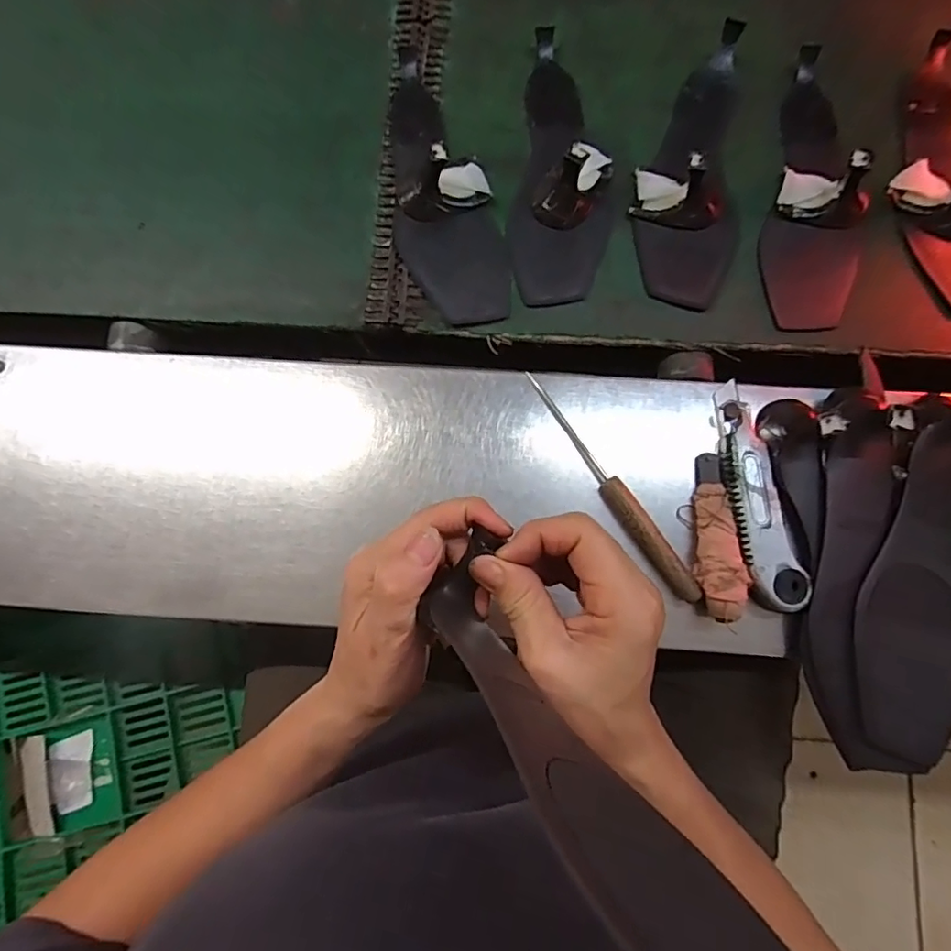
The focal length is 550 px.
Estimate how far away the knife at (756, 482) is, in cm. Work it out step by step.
Edge pixels: (717, 390), (790, 613)
Real size parallel to the image plane ≈ 16.6 cm
Apparent size = √((790 - 717)² + (613 - 390)²) = 235 px
Depth = focal length · real size / apparent size = 550 · 16.6 / 235 = 38.9 cm
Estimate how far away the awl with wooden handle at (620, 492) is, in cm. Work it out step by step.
Edge pixels: (526, 372), (697, 605)
Real size parallel to the image plane ≈ 20.6 cm
Apparent size = √((697 - 526)² + (605 - 372)²) = 289 px
Depth = focal length · real size / apparent size = 550 · 20.6 / 289 = 39.2 cm
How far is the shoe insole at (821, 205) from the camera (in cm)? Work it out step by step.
Edge pixels: (820, 48), (775, 326)
Real size parallel to the image plane ≈ 22.6 cm
Apparent size = √((820 - 775)² + (326 - 48)²) = 282 px
Depth = focal length · real size / apparent size = 550 · 22.6 / 282 = 44.1 cm
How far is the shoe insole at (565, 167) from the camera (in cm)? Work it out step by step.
Edge pixels: (553, 30), (518, 291)
Real size parallel to the image plane ≈ 21.5 cm
Apparent size = √((553 - 518)² + (291 - 30)²) = 263 px
Depth = focal length · real size / apparent size = 550 · 21.5 / 263 = 45.0 cm
